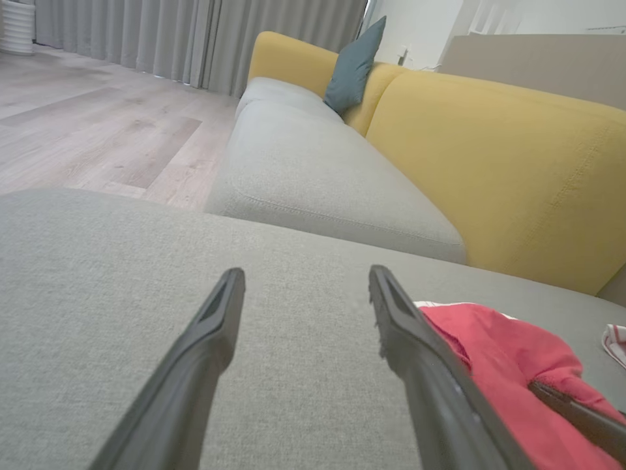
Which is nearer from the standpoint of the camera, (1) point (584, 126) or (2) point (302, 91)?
(1) point (584, 126)

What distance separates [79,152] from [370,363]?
4.750 ft

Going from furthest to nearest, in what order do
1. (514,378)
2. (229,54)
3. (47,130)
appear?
(229,54)
(47,130)
(514,378)

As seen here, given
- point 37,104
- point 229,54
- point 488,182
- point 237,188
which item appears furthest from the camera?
point 229,54

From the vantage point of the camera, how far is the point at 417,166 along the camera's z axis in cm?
106.8

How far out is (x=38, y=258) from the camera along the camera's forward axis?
0.818 ft

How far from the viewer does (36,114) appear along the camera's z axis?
144.0cm

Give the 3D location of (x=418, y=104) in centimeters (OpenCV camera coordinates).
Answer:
(37.8, -46.7, 117.1)

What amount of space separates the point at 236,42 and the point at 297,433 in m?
3.669

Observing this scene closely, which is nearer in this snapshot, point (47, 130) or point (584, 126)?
point (584, 126)

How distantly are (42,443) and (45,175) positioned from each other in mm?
1198

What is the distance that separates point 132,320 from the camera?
8.75 inches

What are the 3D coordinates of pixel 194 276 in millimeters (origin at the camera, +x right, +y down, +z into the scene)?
(-106, 37, 283)

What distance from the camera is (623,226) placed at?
632mm

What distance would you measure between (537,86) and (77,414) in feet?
4.612

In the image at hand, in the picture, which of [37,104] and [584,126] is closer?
[584,126]

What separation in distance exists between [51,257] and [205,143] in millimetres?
1651

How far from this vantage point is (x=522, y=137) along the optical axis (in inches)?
27.52

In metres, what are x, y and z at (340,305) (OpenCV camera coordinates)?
(0.026, 0.067, 0.304)

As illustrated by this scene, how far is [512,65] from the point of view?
121.2 centimetres

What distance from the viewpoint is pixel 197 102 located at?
2665 millimetres

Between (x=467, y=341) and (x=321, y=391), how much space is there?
0.116 metres

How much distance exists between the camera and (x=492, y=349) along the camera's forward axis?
0.237 meters
